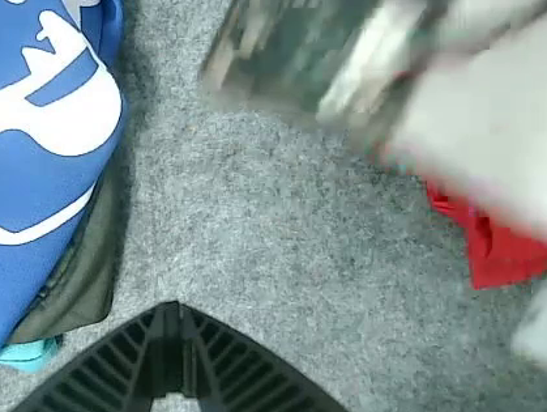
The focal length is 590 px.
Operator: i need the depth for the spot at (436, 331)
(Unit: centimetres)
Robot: 24.0
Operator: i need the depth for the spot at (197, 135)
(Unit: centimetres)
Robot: 25.1
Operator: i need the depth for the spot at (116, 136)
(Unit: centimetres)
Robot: 22.8
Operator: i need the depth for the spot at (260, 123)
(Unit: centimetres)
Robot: 24.9
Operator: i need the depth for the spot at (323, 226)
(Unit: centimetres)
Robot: 24.5
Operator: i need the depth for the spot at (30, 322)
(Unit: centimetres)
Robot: 22.9
